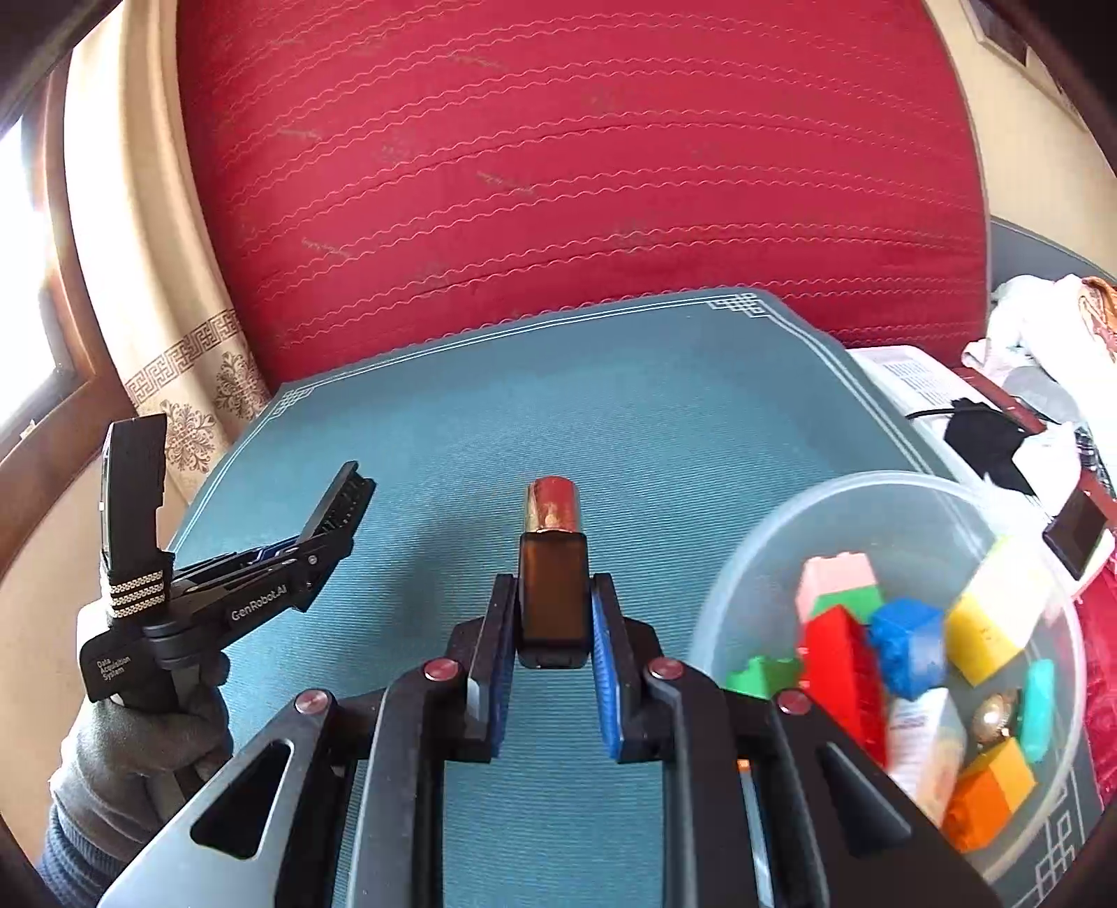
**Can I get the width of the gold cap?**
about 1.6 cm

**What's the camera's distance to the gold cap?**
about 13.2 cm

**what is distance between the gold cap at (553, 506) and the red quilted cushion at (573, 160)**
about 60.4 cm

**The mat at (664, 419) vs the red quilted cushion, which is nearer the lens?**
the mat

